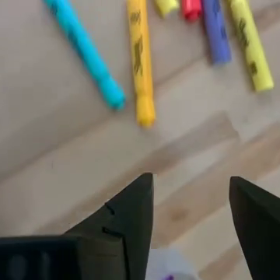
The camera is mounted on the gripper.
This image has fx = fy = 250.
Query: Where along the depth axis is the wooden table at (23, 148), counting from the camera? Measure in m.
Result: ~0.240 m
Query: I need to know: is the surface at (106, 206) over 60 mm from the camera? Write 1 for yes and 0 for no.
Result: 1
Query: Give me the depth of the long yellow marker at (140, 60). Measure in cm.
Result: ~22.7 cm
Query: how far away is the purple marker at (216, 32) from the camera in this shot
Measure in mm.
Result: ~231 mm
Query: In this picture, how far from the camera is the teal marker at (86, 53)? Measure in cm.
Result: ~23.2 cm
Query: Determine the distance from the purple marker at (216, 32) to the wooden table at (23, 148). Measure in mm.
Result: ~207 mm
